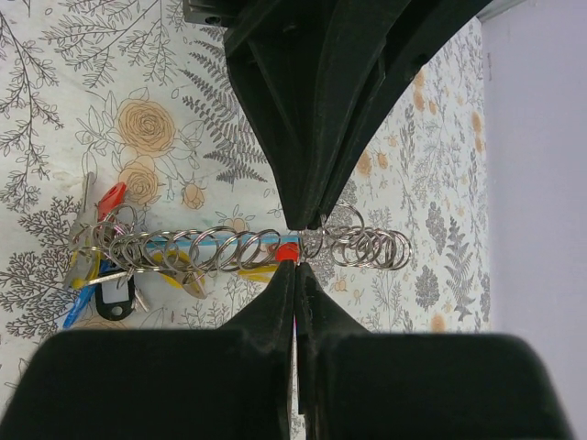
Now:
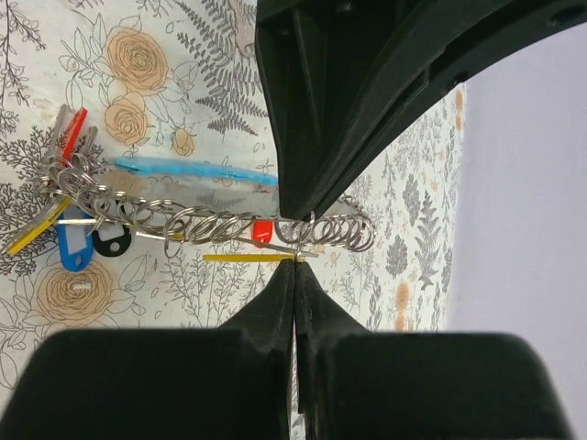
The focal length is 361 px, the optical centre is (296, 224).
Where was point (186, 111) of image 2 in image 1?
[195, 166]
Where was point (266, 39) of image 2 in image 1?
moved
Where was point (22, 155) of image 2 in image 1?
[43, 224]
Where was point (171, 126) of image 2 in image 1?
[181, 182]
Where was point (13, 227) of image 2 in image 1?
[36, 292]
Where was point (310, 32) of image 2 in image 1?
moved
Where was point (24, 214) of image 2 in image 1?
[46, 279]
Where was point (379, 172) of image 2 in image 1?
[397, 204]
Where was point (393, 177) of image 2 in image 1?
[414, 206]
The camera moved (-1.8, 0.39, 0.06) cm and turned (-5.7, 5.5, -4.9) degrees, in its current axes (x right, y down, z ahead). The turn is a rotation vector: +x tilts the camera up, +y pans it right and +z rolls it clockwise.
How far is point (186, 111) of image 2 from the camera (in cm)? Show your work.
Same point in image 1: (195, 166)
Lens distortion: small
Corrected for the turn = (195, 166) rotated by (5.7, -5.5, 4.9) degrees = (161, 115)
Shift in x = 161 - 186 = -25 px
Pixels from centre = 161 - 296 = -135 px
Depth = (focal length · move right - pixels from centre · move ahead) / shift = (361 · (-1.8) - (-135) · 0.06) / (-25) = (-649.8 - (-8.1)) / (-25) = -641.7 / (-25) = 25.7 cm
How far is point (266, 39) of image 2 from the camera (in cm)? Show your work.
Same point in image 1: it moved, so can't triangulate
Depth by eye ≈ 13.8 cm
